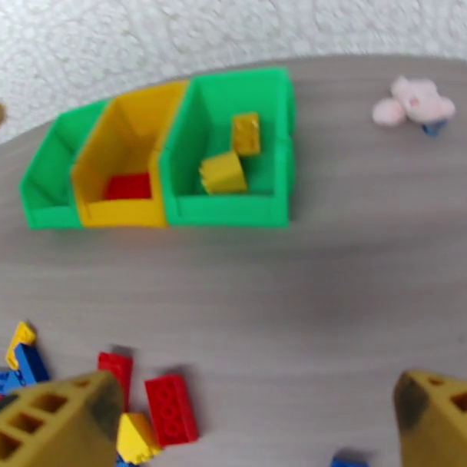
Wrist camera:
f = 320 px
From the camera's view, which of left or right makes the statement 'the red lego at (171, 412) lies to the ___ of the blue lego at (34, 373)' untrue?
left
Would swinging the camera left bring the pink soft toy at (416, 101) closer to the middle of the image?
no
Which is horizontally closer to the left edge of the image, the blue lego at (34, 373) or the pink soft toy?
the blue lego
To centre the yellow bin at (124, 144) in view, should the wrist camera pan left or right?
left
